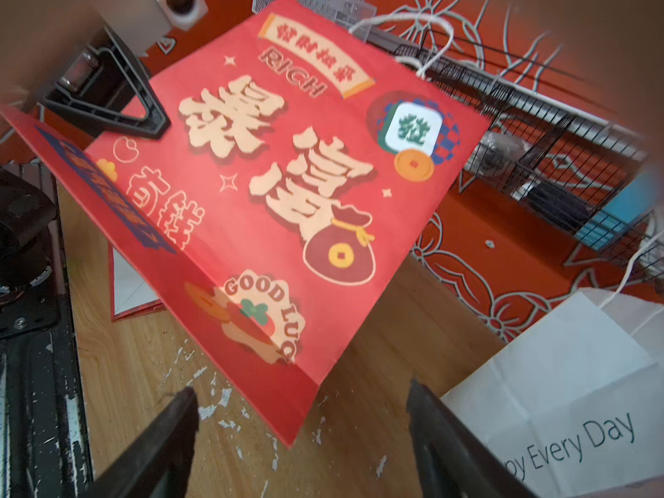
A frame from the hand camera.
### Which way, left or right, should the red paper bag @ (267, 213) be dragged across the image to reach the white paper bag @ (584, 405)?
right

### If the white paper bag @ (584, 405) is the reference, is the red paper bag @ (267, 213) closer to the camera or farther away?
closer

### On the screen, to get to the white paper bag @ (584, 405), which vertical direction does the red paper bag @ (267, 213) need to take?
down

